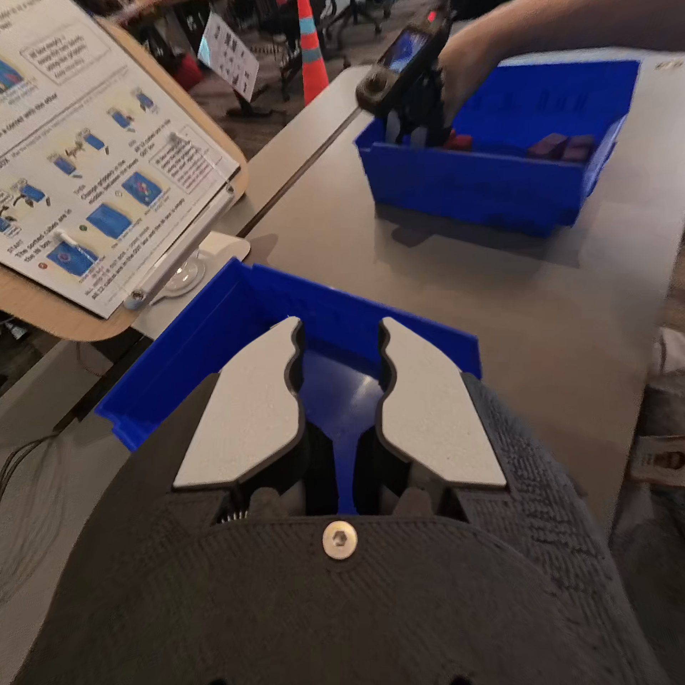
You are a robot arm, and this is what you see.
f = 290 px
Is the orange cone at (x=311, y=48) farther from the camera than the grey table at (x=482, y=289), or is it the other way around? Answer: orange cone
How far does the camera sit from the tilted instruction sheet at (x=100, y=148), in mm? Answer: 327
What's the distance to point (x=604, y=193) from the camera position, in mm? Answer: 380
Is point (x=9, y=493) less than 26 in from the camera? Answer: Yes
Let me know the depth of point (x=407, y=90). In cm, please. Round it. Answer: 32
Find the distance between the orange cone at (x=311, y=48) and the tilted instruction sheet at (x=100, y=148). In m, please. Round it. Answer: 2.00
